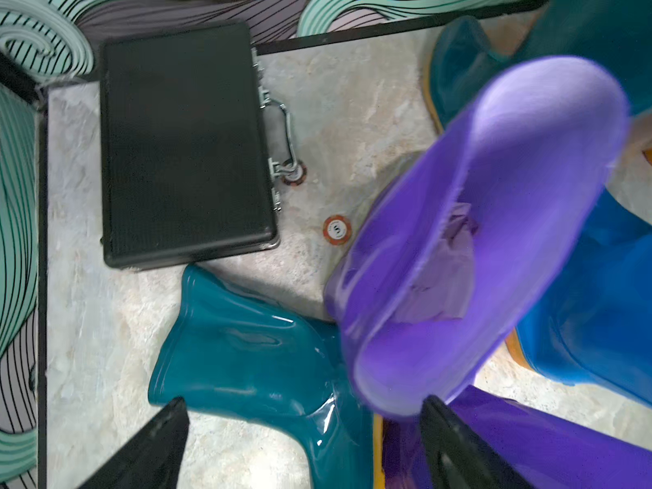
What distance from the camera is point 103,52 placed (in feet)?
1.132

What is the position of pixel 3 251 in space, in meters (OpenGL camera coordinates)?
(-0.442, -0.009, -0.338)

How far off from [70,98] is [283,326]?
46.5 cm

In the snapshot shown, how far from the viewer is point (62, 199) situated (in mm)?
364

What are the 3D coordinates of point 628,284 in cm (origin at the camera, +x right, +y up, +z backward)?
(24.5, -3.1, -24.4)

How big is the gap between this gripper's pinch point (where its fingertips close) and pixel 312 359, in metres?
0.241

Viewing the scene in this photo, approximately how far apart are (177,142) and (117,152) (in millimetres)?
73

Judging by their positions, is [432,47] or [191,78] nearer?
[191,78]

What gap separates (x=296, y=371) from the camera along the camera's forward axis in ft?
1.042

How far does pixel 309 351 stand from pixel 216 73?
0.354 metres

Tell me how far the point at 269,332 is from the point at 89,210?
0.308 metres

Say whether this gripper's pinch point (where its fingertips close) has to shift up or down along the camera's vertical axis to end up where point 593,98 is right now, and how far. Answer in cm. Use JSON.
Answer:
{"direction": "up", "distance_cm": 11.2}

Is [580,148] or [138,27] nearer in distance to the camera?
[580,148]

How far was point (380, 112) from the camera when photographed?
1.405 ft

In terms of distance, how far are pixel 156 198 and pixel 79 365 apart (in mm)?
229

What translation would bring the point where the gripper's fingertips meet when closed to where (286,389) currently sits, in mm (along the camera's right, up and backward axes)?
(-39, -105, -218)

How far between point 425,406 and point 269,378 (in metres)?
0.261

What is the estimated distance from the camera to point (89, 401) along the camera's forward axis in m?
0.318

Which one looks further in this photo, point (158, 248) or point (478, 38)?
point (478, 38)

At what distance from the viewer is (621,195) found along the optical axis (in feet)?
1.406

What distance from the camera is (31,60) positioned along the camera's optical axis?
1.276ft

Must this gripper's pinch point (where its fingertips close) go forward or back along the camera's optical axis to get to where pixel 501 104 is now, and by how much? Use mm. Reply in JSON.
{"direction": "forward", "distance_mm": 40}

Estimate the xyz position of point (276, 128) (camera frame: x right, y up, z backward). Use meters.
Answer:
(-0.075, 0.161, -0.406)

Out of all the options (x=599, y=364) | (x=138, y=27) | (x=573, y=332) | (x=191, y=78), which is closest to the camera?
(x=599, y=364)

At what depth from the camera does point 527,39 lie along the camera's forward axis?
0.977ft

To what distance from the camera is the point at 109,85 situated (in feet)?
1.099

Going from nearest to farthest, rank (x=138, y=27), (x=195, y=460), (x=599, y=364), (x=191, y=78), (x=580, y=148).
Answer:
(x=580, y=148) → (x=599, y=364) → (x=195, y=460) → (x=191, y=78) → (x=138, y=27)
